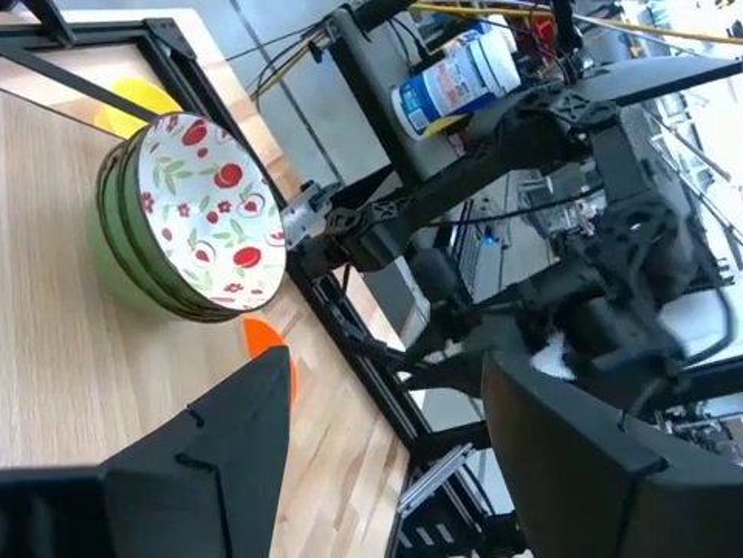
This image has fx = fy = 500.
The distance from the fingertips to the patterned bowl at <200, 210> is 25 centimeters.
